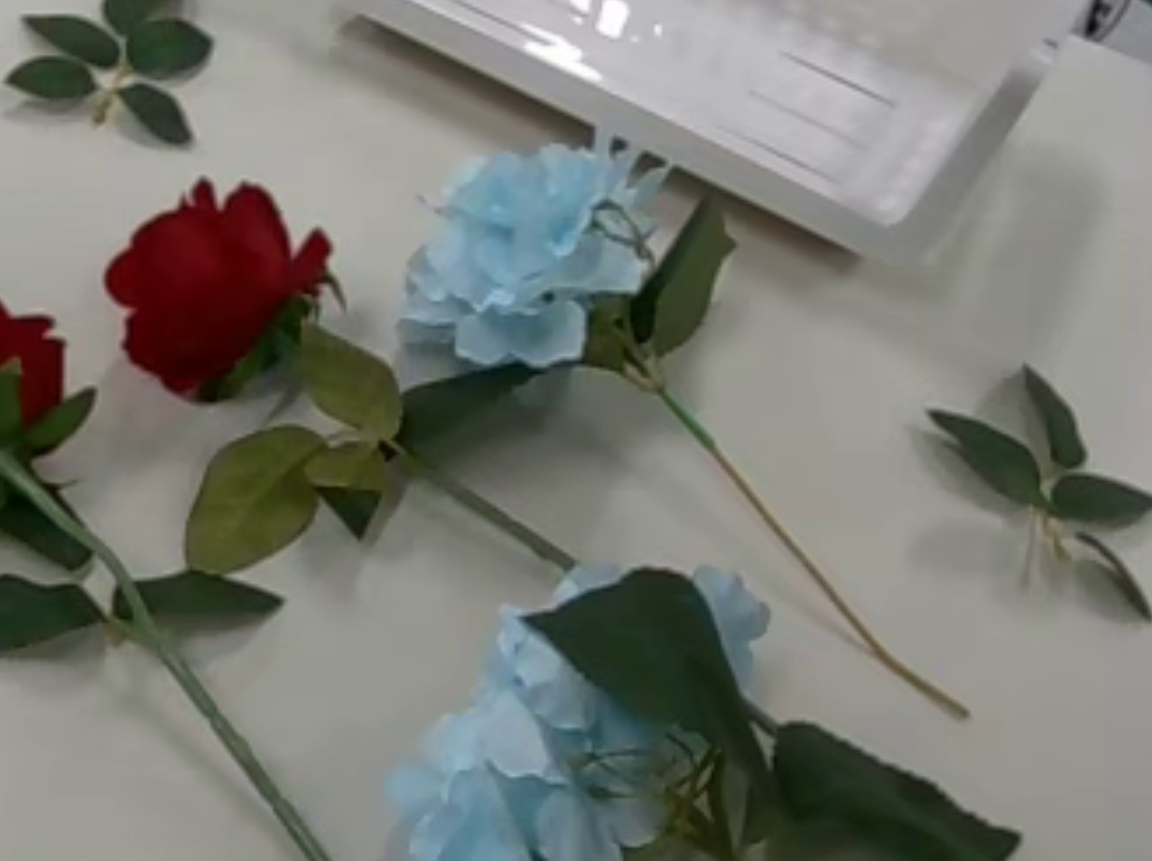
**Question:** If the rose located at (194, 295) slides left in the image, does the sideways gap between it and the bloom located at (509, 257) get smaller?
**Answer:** No.

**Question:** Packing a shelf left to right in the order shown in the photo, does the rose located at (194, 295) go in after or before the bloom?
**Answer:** Before.

